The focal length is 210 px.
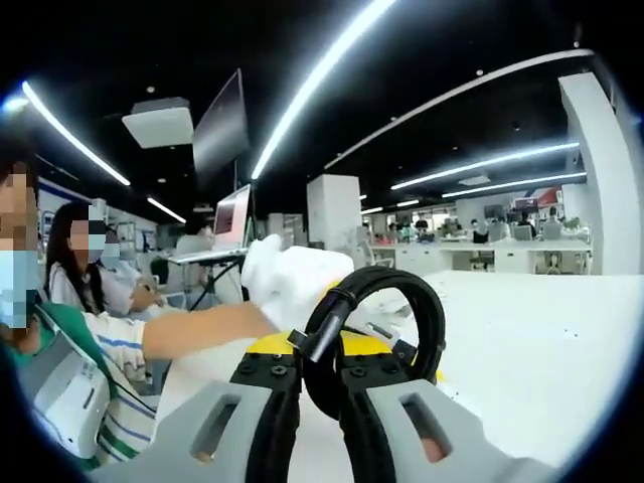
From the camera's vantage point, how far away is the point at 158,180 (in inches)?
153.75

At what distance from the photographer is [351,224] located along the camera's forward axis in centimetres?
492.8

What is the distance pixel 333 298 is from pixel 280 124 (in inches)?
121.92

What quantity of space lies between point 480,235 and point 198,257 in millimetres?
3251

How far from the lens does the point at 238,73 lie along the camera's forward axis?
0.591m

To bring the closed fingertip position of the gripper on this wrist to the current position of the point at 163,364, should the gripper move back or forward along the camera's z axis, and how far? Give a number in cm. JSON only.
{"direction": "forward", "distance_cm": 12.7}

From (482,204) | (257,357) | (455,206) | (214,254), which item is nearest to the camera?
(257,357)

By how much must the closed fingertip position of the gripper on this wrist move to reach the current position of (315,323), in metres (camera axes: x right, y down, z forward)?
(-0.014, -0.015, -0.028)

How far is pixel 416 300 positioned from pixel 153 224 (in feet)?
21.794

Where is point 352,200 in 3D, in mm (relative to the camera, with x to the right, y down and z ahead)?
(788, -978, 5042)

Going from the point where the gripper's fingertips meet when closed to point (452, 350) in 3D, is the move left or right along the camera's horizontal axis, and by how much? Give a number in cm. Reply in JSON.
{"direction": "right", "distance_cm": 21.9}

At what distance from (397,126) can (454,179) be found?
2.581m

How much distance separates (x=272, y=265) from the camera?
0.502 ft

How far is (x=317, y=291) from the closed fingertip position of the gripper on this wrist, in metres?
0.028

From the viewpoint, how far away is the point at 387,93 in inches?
88.29

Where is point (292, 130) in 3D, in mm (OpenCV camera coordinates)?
(-475, -1907, 3294)

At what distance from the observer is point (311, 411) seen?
199mm

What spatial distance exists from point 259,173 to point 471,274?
184.82 inches

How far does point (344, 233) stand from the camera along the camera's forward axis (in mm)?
4848

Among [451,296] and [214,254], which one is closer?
[451,296]

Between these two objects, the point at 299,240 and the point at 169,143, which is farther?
the point at 299,240

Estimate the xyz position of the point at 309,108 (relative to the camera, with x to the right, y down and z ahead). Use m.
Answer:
(-0.155, -1.962, 2.702)

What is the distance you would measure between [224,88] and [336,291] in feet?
3.212

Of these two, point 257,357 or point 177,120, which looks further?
point 177,120

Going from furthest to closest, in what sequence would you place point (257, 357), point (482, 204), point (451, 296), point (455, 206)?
point (455, 206)
point (482, 204)
point (451, 296)
point (257, 357)

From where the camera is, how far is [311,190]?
5.346 metres

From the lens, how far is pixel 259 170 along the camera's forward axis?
14.578 ft
